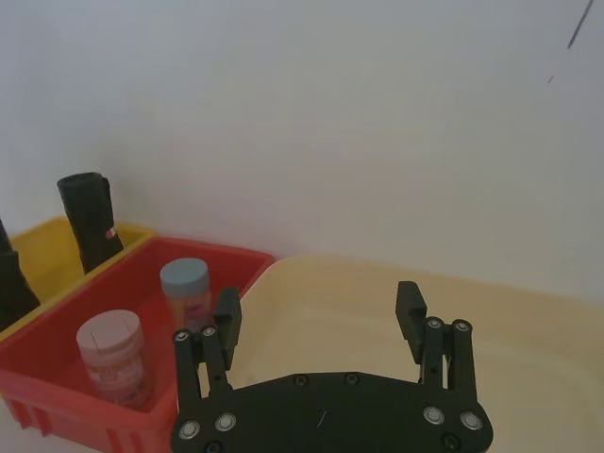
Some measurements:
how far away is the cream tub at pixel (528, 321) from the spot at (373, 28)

about 0.334 meters

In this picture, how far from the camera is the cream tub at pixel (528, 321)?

about 0.389 meters

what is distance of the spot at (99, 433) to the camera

about 0.273 meters

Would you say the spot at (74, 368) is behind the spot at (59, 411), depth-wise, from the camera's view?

yes

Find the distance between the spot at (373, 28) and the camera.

about 0.330 meters

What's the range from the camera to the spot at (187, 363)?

about 0.139 meters

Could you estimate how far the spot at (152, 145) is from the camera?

about 0.473 meters

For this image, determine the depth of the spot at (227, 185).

about 0.464 meters

